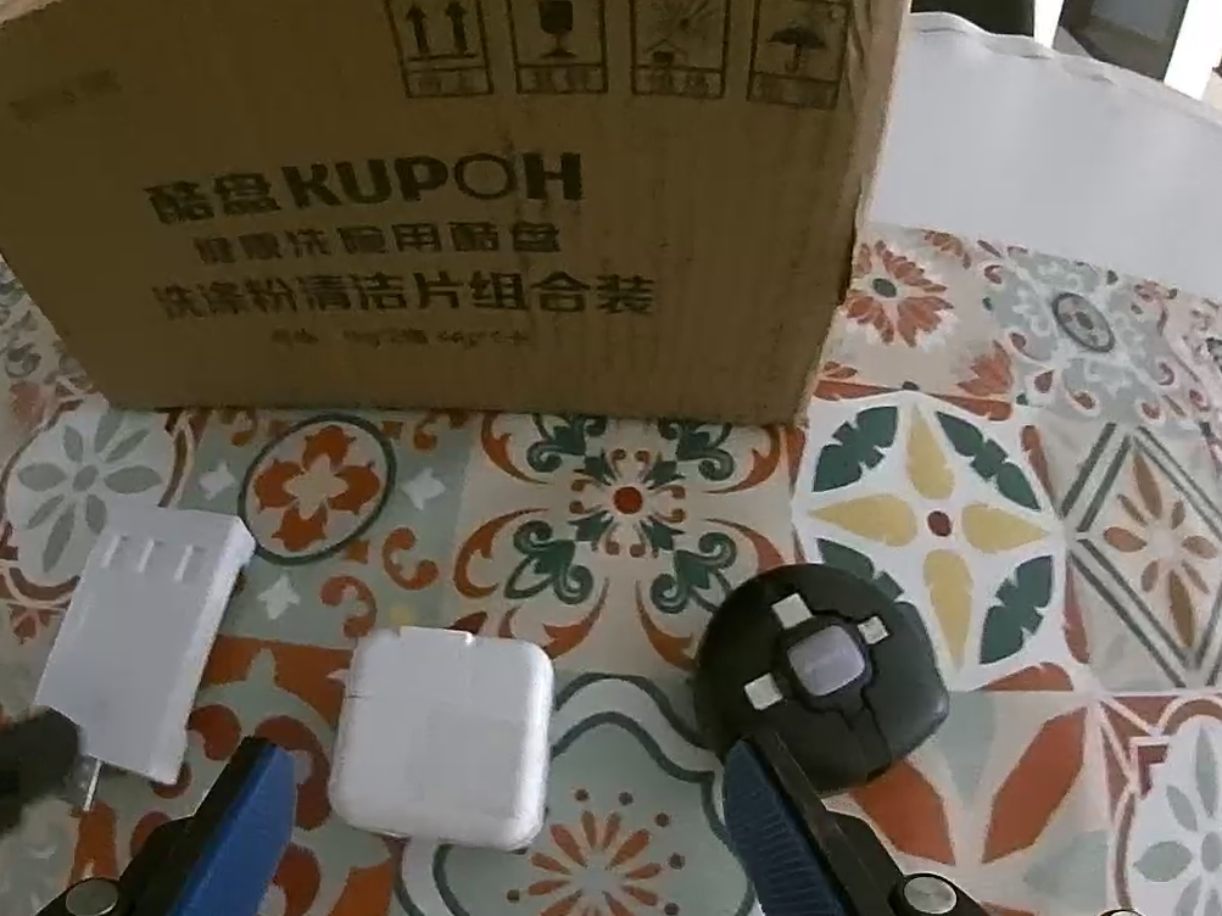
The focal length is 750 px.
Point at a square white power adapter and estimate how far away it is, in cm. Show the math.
Position in the image: (444, 725)
Endpoints: (341, 720), (547, 750)
Span in the image = √((547 - 341)² + (750 - 720)²) = 208 px
Physical span ≈ 4.3 cm
Distance = focal length × physical span / span in the image = 750 × 4.3 / 208 = 15.5 cm
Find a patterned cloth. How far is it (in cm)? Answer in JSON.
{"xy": [1127, 489], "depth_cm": 18.6}
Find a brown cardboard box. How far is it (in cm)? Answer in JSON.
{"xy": [491, 115], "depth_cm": 12.9}
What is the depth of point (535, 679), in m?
0.15
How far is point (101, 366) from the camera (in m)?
0.22
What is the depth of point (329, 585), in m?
0.20
